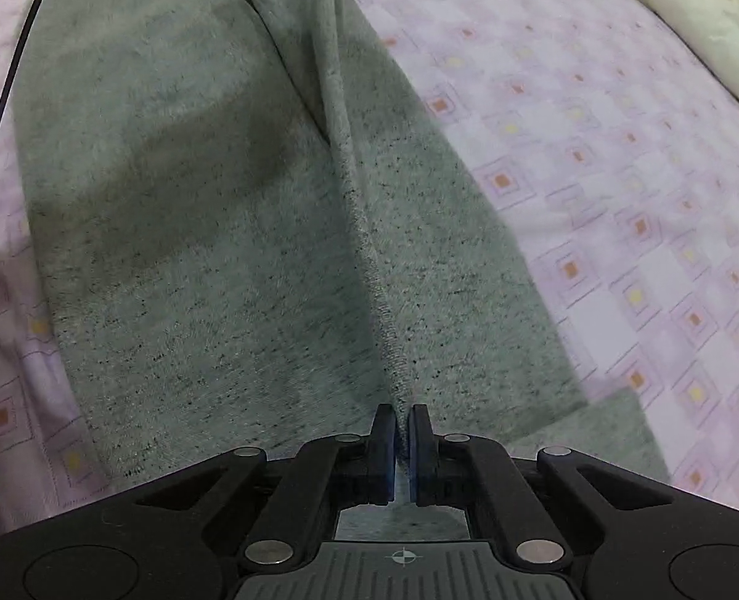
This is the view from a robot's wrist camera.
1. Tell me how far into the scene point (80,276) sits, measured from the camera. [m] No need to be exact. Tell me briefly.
Roughly 0.19 meters from the viewpoint.
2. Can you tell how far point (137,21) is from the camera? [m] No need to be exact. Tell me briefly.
Approximately 0.27 meters.
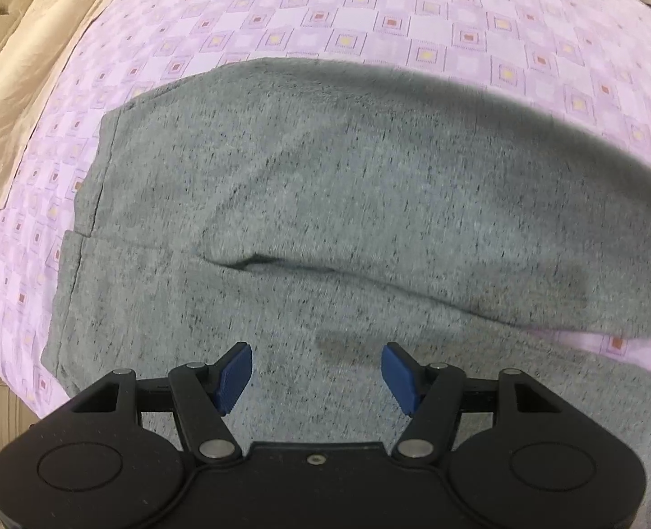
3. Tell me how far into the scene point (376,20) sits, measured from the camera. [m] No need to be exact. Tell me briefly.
Roughly 0.26 meters from the viewpoint.
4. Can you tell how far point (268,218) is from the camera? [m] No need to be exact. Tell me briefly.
Approximately 0.22 meters.
